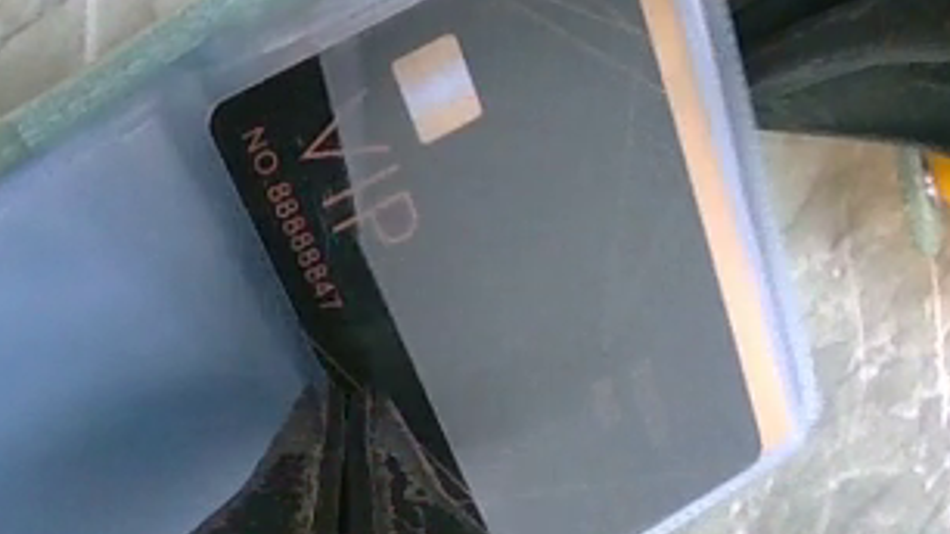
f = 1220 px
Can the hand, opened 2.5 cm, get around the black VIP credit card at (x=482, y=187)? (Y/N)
N
